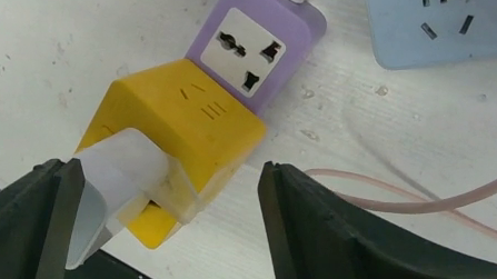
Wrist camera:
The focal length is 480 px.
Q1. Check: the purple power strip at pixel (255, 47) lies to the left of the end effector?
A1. no

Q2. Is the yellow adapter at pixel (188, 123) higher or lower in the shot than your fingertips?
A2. higher

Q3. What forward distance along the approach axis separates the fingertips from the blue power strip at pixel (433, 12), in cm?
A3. 7.5 centimeters

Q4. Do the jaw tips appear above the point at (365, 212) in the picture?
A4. yes

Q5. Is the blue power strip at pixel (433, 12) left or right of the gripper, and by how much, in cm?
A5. right by 10.8 centimeters

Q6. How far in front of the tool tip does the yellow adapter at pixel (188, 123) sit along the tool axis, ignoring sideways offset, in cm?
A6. 4.6 centimeters

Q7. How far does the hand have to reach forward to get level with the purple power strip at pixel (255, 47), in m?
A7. 0.092 meters

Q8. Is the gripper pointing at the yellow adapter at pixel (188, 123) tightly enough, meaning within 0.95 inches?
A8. no

